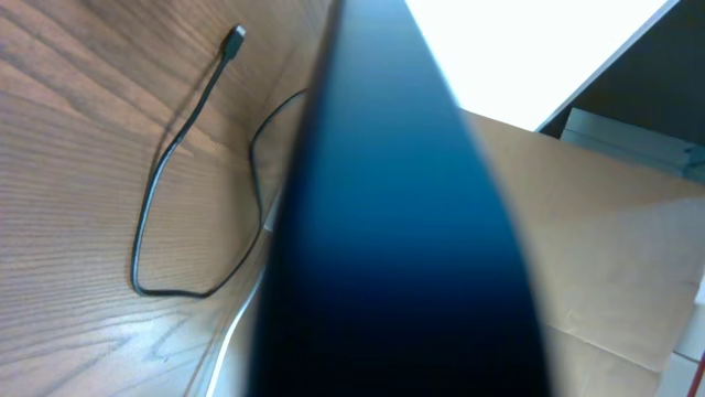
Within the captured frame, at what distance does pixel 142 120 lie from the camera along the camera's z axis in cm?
25.4

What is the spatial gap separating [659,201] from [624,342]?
1.037 ft

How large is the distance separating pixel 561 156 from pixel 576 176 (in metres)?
0.06

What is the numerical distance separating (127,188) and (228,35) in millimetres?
149

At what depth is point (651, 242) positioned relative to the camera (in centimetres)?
77.0

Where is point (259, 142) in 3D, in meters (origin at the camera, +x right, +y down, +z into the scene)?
(-0.113, -0.066, 0.422)

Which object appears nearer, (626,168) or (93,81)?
(93,81)

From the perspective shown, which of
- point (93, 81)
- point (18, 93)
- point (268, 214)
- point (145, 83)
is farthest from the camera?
point (268, 214)

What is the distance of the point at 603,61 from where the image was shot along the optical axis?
1.759 feet

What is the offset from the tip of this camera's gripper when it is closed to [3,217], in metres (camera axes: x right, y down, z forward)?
(-0.192, -0.024, 0.099)

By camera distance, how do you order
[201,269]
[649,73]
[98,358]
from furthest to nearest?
[649,73], [201,269], [98,358]

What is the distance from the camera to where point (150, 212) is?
0.30 metres

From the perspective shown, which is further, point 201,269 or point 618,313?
point 618,313

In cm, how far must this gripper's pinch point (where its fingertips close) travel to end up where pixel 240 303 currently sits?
51.1

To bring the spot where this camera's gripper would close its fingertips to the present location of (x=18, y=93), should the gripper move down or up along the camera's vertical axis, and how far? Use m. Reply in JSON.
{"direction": "up", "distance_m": 0.087}

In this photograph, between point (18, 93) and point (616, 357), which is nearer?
point (18, 93)

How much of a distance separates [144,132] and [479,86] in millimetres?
671

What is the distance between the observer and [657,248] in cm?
76.6

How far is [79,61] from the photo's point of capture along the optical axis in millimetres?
198

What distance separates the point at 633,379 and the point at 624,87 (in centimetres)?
60.5

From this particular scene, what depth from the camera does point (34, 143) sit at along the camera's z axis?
0.19 metres

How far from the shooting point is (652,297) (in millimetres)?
758

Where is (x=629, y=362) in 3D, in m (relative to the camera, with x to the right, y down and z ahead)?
(0.585, 0.348, 0.756)

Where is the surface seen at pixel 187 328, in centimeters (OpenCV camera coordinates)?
(-20.3, 15.6, 43.1)

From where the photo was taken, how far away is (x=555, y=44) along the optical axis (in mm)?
537

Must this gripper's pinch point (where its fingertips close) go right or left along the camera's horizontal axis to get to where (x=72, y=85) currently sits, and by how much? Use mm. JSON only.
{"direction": "left", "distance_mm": 159}

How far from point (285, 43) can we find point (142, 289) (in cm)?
28.8
